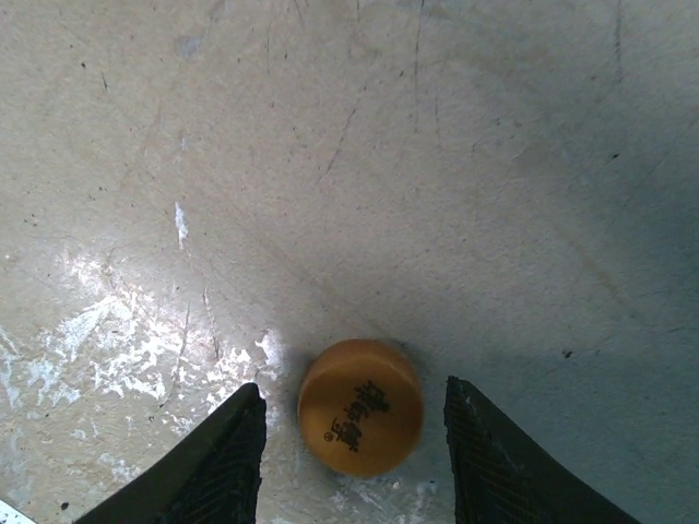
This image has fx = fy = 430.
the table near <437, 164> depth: 11 cm.
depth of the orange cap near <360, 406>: 10 cm.
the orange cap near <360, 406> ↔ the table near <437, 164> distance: 6 cm.
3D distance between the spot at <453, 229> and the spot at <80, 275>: 10 cm.
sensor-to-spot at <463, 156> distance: 11 cm.
